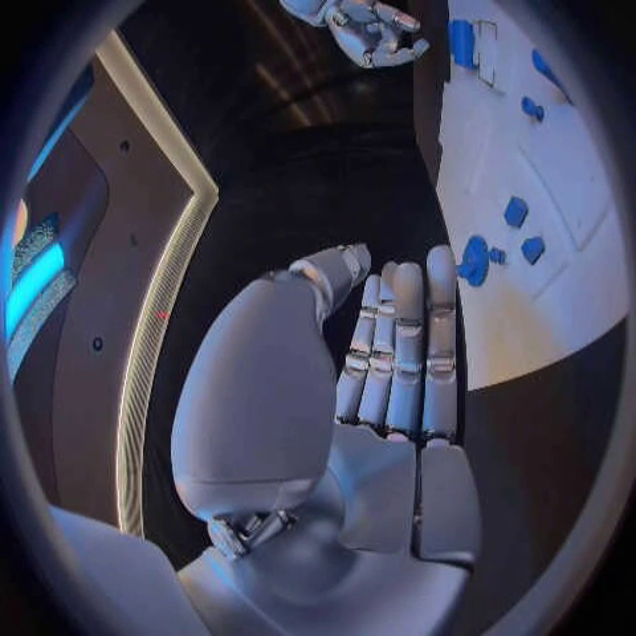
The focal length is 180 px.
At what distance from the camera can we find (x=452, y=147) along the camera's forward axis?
0.213 meters

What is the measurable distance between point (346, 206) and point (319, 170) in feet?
1.157

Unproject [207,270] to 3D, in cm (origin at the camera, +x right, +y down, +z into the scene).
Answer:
(-82.2, -27.8, 115.3)

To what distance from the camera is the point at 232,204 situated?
1.271 meters

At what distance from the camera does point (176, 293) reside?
122.4 centimetres

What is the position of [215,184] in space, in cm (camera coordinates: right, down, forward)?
(-102.1, -105.2, 140.7)

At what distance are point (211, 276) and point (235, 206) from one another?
51.3cm

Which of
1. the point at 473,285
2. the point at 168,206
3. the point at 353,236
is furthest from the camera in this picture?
the point at 168,206

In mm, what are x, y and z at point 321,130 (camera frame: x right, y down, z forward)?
(17, -1079, 1019)

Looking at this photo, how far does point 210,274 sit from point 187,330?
1.195ft

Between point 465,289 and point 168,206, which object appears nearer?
point 465,289

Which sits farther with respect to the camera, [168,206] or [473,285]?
[168,206]

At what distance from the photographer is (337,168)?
3.143ft

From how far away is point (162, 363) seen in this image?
112.0 cm

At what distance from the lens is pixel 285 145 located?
1.135 m

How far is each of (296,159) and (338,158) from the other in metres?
0.351

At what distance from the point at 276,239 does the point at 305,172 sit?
1.470 feet

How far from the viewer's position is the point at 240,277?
999mm

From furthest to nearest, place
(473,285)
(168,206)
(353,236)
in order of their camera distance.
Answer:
(168,206), (353,236), (473,285)

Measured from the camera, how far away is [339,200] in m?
0.887

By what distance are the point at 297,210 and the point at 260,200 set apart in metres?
0.369

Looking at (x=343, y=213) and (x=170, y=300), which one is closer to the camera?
(x=343, y=213)

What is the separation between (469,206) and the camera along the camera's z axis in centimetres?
20.1
